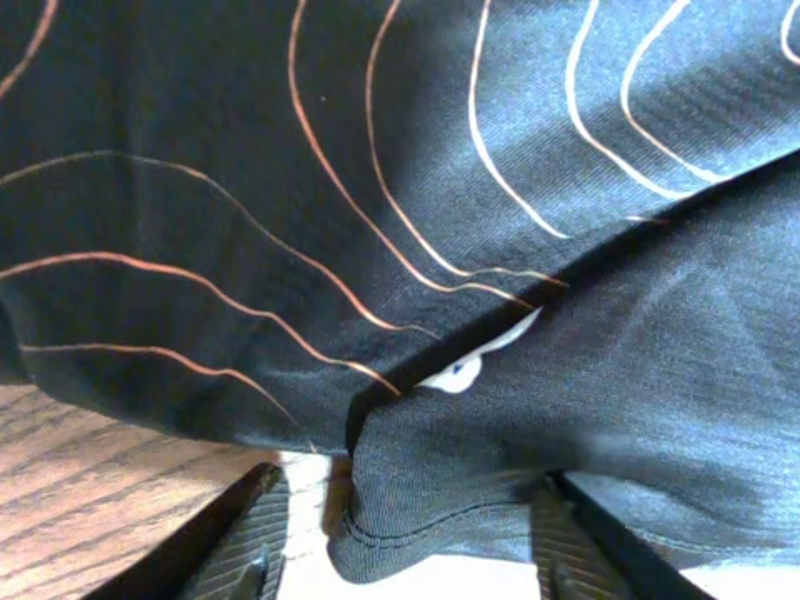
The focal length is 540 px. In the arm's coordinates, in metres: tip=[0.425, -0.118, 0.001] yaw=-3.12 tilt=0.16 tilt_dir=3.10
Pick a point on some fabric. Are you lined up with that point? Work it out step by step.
Fabric: at (239, 202)
Going straight down, the gripper lands at: (408, 493)
Error right in the picture ≈ -0.022 m
Error up in the picture ≈ 0.052 m
Picture right, in the arm's axes = (cos(yaw), sin(yaw)) = (cos(-3.12), sin(-3.12)) = (-1.000, -0.022)
Picture up, in the arm's axes = (-sin(yaw), cos(yaw)) = (0.022, -1.000)
Move = error right * picture right + error up * picture up = -0.022 * (-1.000, -0.022) + 0.052 * (0.022, -1.000) = (0.023, -0.052) m
New position = tip + move = (0.425, -0.118) + (0.023, -0.052) = (0.448, -0.170) m
Distance to move = sqrt(0.023^2 + (-0.052)^2) = 0.057 m
Lined up (within 0.02 m)? 0.057 >= 0.02, so no
